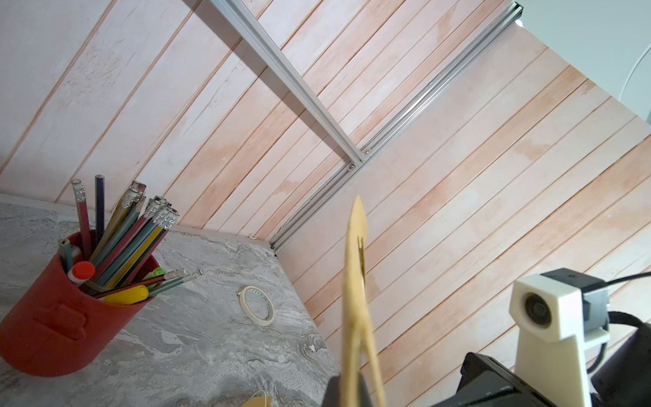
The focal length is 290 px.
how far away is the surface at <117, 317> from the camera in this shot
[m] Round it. Somewhere near 0.30 m.
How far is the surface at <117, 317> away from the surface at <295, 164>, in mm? That's roughly 520 mm.
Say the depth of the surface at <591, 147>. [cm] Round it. 65 cm or so.
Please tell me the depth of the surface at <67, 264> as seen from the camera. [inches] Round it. The depth is 11 in.
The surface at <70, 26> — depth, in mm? It's about 362 mm away.
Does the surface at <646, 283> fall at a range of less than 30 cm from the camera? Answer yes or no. No
